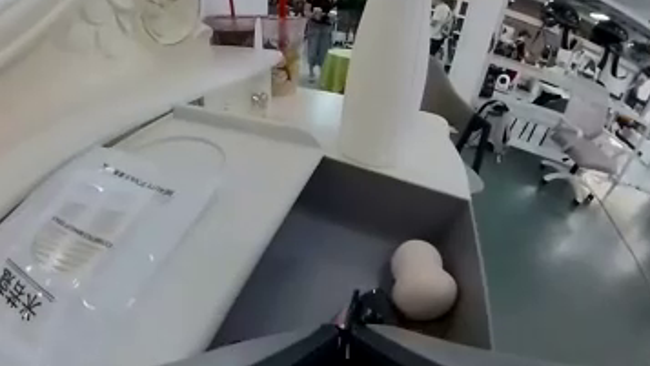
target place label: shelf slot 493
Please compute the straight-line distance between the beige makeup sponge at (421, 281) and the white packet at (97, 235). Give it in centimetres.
17.9cm

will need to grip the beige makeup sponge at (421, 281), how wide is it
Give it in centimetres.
3.9cm

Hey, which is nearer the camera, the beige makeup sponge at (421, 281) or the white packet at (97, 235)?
the white packet

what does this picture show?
a dark gripper reaches into an open grey drawer of a white table with a pale rounded object inside, and a clear and white packet lies on the tabletop.

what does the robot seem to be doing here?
it seems to be picking up or putting down something in an open drawer.

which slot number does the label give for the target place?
slot 493

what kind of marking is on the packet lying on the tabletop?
dark printed writing, including chinese characters

